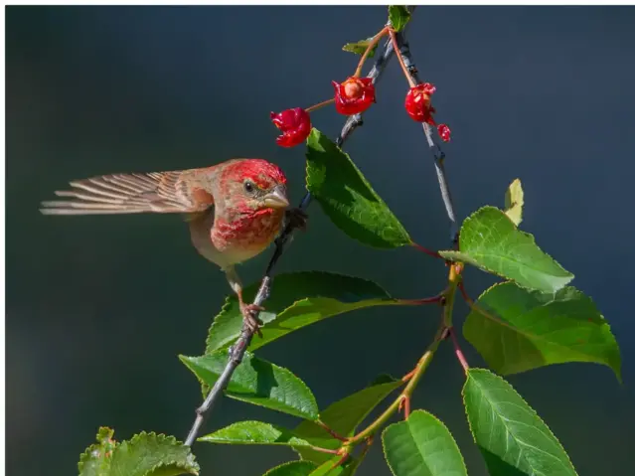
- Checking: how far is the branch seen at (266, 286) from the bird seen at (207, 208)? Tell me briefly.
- Straight line: 17.3 cm.
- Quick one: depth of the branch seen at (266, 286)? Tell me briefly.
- Maybe 61.5 cm.
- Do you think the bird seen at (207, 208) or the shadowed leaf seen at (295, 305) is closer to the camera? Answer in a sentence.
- The closer one is the shadowed leaf.
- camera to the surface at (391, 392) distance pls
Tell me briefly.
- Depth: 60.1 cm.
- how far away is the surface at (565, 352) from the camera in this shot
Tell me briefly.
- 60.0 cm or so.
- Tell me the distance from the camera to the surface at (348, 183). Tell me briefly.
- Close to 60.2 cm.
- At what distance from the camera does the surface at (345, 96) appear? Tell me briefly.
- 63.4 cm or so.
